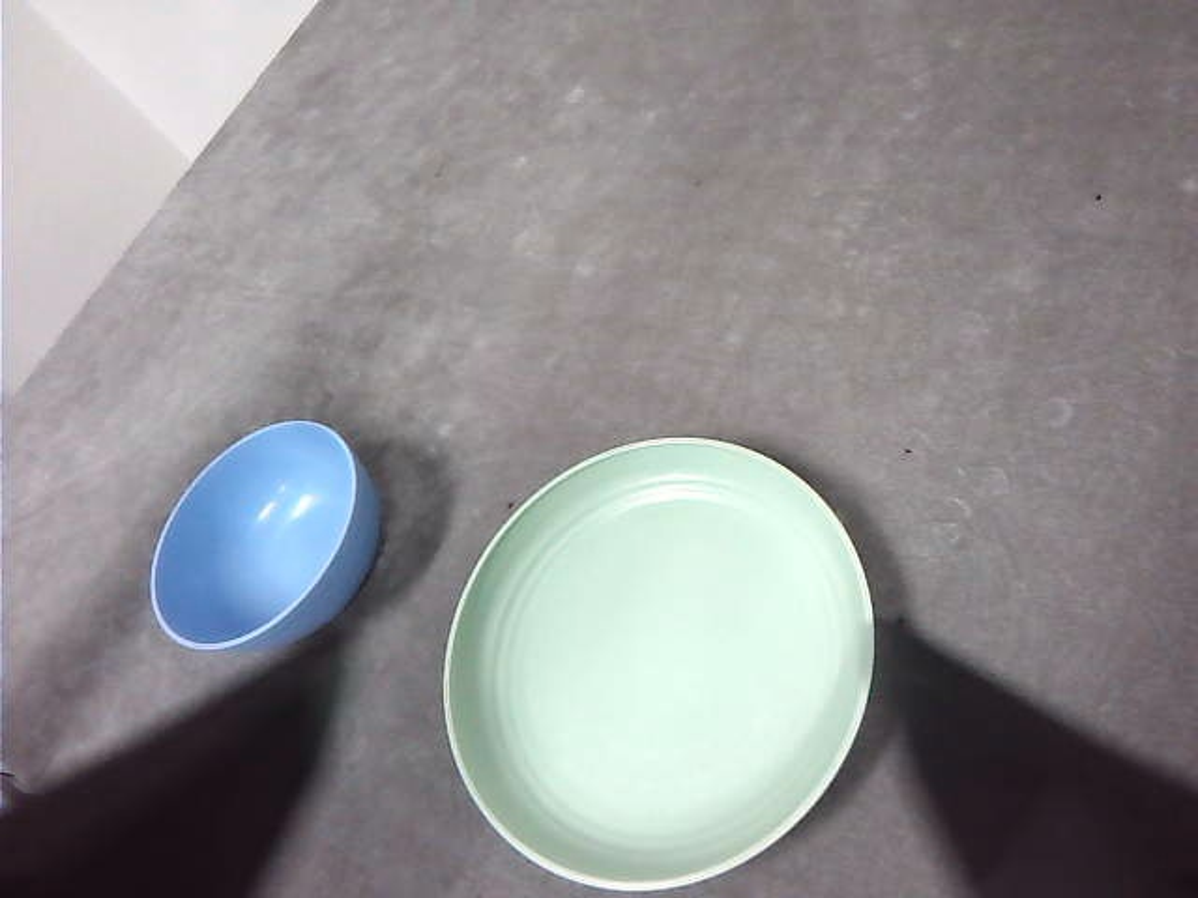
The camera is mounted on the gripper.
**Question:** Given that the blue bowl located at (x=268, y=543) won't move, must the green plate located at (x=659, y=659) go left or right to reach it?
**Answer:** left

**Question:** Assess: is the blue bowl located at (x=268, y=543) narrow enough for a finger spread of 300 mm? Yes or no?
**Answer:** Yes

